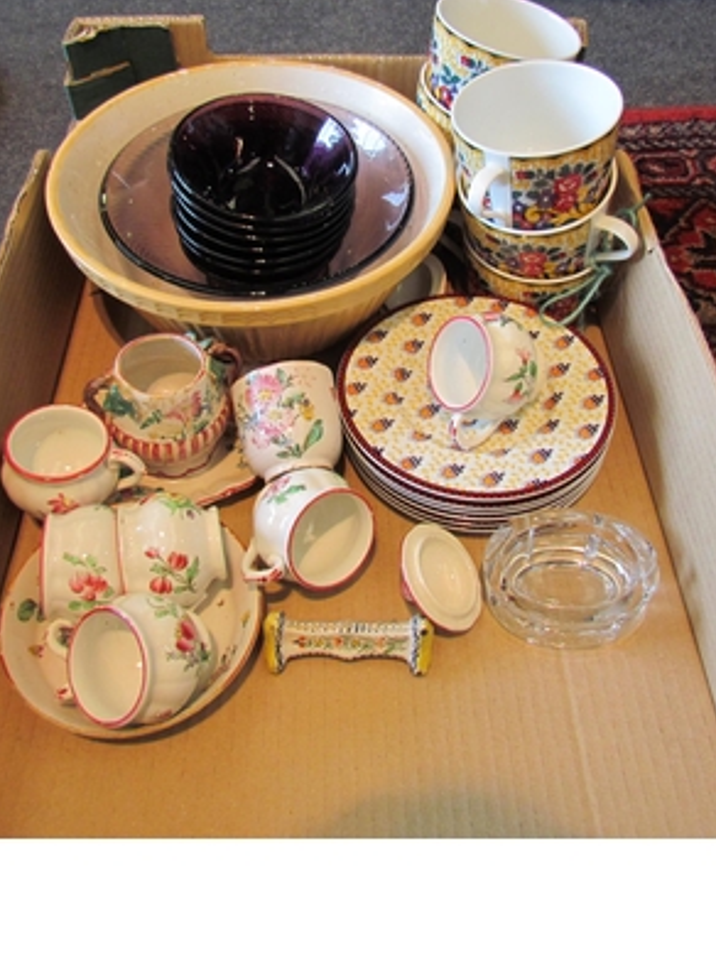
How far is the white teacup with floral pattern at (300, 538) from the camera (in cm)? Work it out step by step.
Edge pixels: (252, 529), (374, 530)
True size ≈ 8.2 cm
Apparent size = √((374 - 252)² + (530 - 529)²) = 122 px
Focal length ≈ 930 px
Depth = focal length · true size / apparent size = 930 · 8.2 / 122 = 62.5 cm
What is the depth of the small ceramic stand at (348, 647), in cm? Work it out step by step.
Edge pixels: (263, 641), (432, 645)
True size ≈ 11.1 cm
Apparent size = √((432 - 263)² + (645 - 641)²) = 169 px
Depth = focal length · true size / apparent size = 930 · 11.1 / 169 = 61.1 cm
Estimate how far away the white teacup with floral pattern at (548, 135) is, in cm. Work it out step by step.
Edge pixels: (450, 118), (622, 118)
True size ≈ 13.1 cm
Apparent size = 622 - 450 = 172 px
Depth = focal length · true size / apparent size = 930 · 13.1 / 172 = 70.8 cm
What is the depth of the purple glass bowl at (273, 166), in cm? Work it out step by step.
Edge pixels: (168, 158), (356, 158)
True size ≈ 14.4 cm
Apparent size = 356 - 168 = 188 px
Depth = focal length · true size / apparent size = 930 · 14.4 / 188 = 71.2 cm
